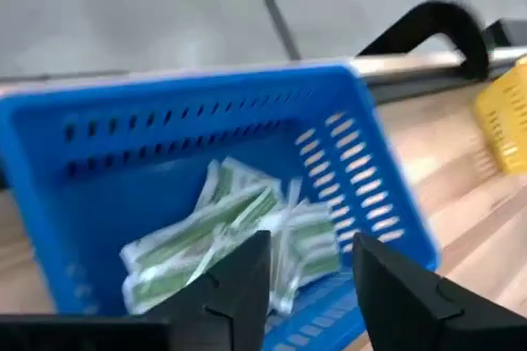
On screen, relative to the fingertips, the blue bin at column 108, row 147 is higher.
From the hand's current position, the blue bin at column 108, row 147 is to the left.
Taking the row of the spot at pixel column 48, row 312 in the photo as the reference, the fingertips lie above it.
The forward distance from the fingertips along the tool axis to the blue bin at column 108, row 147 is 4 centimeters.
